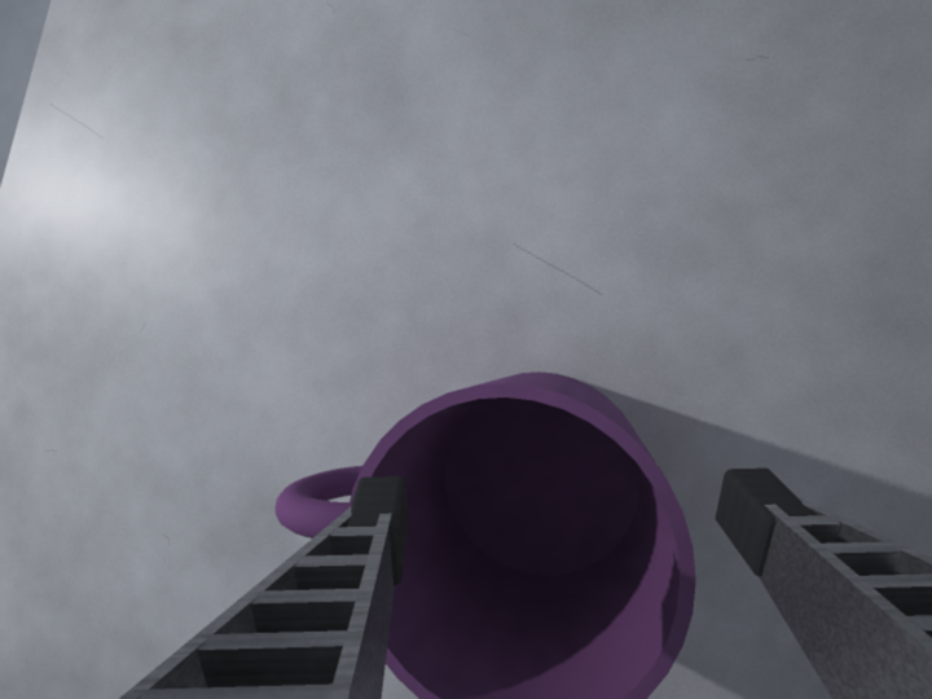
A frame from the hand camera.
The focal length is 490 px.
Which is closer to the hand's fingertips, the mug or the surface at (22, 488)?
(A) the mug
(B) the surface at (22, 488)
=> A
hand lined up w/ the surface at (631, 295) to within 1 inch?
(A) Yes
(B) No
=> B
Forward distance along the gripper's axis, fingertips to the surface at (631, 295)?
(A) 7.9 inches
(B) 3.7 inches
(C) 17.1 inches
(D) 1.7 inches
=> B
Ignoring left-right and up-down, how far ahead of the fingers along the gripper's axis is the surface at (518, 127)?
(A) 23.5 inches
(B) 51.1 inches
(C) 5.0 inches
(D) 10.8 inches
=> C
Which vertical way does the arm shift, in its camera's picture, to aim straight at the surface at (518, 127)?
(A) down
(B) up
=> B
